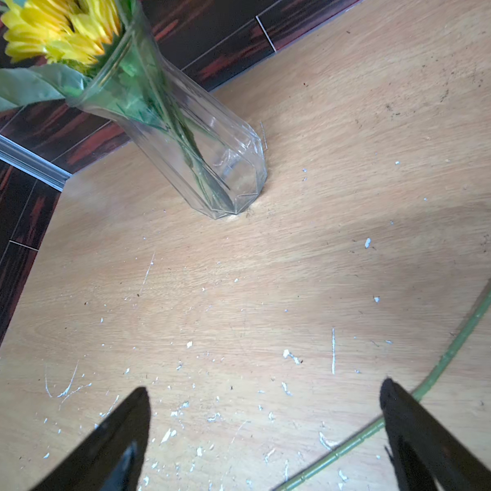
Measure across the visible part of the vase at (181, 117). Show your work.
Actual span ≈ 17.6 cm
Edge pixels: (108, 56), (262, 186)
Span in the image = √((262 − 108)² + (186 − 56)²) = 202 px
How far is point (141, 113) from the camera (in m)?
0.230
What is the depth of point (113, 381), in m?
0.346
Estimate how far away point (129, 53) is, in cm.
19.7
